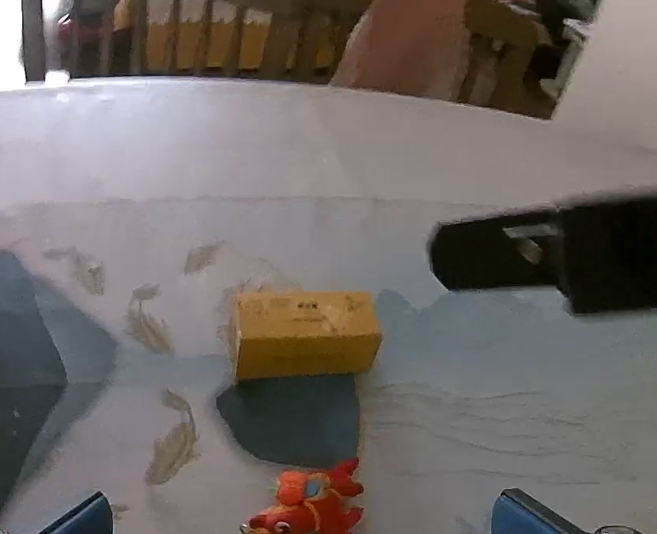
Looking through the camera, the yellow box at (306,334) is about 28 cm away.
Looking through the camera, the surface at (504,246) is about 14 cm away.
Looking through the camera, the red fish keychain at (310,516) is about 23 cm away.
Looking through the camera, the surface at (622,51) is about 101 cm away.
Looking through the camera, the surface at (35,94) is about 46 cm away.
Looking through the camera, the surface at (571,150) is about 59 cm away.
